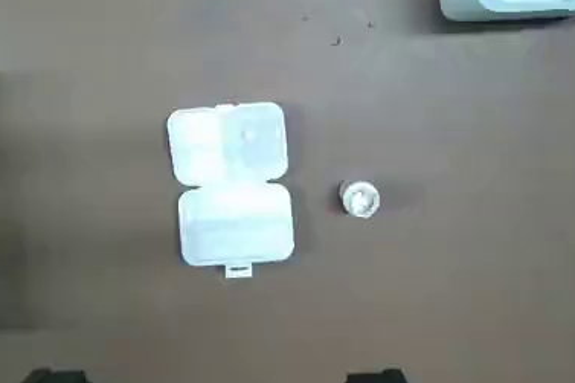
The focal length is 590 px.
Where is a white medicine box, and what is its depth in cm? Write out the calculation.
Position in the image: (229, 150)
Endpoints: (224, 105), (238, 277)
Apparent size = √((238 − 224)² + (277 − 105)²) = 173 px
Real size ≈ 16.4 cm
Distance = focal length × real size / apparent size = 590 × 16.4 / 173 = 55.9 cm
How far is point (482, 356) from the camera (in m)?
0.620
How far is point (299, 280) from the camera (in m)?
0.608
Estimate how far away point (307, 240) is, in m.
0.599
